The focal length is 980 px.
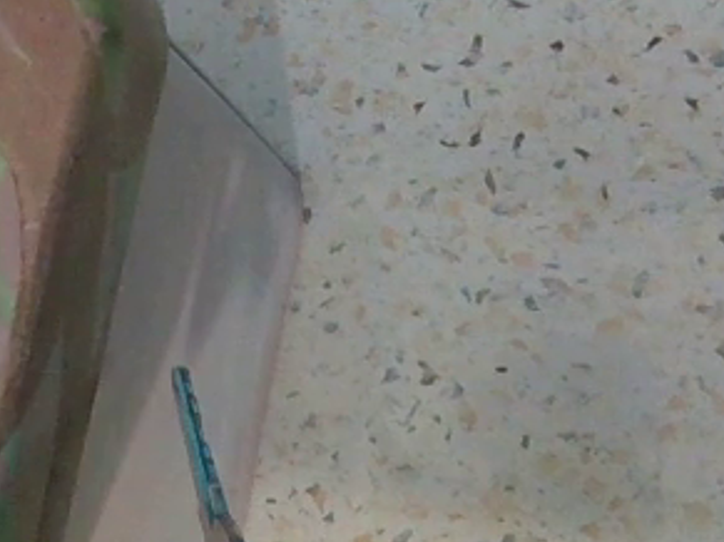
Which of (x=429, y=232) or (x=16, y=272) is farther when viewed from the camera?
(x=429, y=232)

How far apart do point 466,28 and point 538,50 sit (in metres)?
0.01

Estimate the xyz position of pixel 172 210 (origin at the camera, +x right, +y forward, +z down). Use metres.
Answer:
(-0.019, 0.096, -0.006)

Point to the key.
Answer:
(210, 473)

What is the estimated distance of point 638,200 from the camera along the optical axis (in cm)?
15.1

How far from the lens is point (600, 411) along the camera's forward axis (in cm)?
14.8

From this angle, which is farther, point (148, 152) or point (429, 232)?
point (429, 232)

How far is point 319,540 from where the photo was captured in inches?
5.96

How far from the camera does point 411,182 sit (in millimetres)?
157

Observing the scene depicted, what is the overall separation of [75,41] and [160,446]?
0.04 metres

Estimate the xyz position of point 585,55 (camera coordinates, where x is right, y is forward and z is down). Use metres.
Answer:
(0.034, 0.156, -0.033)

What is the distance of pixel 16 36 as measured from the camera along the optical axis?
7.8 centimetres

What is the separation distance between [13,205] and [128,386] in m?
0.02

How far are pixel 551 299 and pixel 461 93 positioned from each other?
0.116 feet

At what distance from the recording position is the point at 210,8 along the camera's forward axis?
16.7 centimetres

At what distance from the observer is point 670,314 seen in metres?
0.15

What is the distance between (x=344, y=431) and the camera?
0.502 feet
